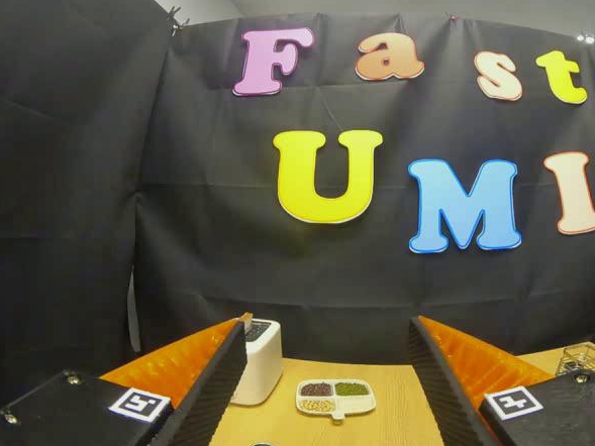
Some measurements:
- Depth ordering question: the spot at (140,337) in front of the spot at (543,315) relative to the camera? True or false?
- False
- Distance of the spot at (241,30) from the lens? Tell me briefly.
- Around 104.8 cm.
- Where along the depth axis is the spot at (276,83), counting from the camera? Answer in a sentence.
- The spot at (276,83) sits about 100.1 cm away.
- How far is the spot at (127,120) from me, looking through this camera? Answer in a sentence.
- The camera is 93.2 cm from the spot at (127,120).
- Tell me the distance from the viewpoint to the spot at (333,156). Answer in a sentence.
- It's 94.8 cm away.
